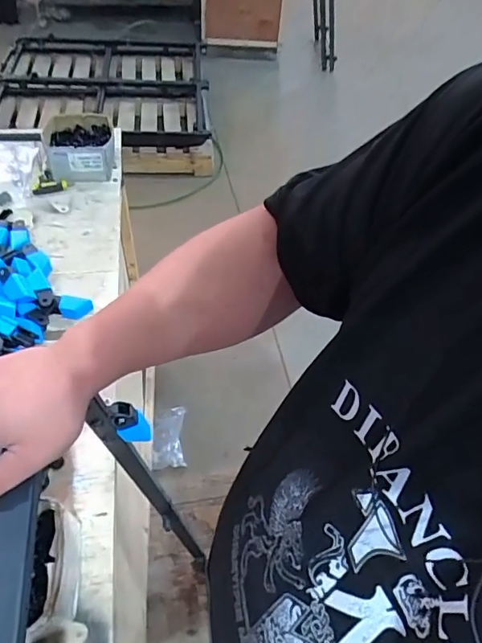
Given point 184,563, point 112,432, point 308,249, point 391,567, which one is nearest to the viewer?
point 391,567

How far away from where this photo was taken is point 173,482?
147.6 centimetres

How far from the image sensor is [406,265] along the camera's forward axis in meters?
0.28

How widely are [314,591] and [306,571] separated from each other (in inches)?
0.47

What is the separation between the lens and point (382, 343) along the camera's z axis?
281mm

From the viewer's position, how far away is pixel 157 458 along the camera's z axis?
4.848ft

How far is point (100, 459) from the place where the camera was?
28.54 inches

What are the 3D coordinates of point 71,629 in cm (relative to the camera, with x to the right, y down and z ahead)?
(-20.4, 37.1, 58.8)

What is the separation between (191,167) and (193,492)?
1753 mm

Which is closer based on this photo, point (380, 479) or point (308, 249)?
point (380, 479)

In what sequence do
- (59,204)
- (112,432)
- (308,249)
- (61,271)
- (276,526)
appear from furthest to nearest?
(59,204), (61,271), (112,432), (308,249), (276,526)

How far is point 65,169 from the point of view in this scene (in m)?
1.16

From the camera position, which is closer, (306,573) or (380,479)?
(380,479)

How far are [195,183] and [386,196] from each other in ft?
7.60

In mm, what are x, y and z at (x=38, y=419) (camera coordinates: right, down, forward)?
(-153, 75, 370)

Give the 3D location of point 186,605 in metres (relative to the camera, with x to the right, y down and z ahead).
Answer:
(-0.142, 0.742, 1.274)

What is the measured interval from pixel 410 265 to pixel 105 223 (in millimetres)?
903

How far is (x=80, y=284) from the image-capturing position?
0.95 meters

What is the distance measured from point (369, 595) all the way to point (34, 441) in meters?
0.26

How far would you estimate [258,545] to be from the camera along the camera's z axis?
1.120ft

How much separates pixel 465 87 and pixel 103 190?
1000 mm

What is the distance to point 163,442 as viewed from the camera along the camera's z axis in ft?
4.86

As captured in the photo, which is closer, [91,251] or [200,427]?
[91,251]
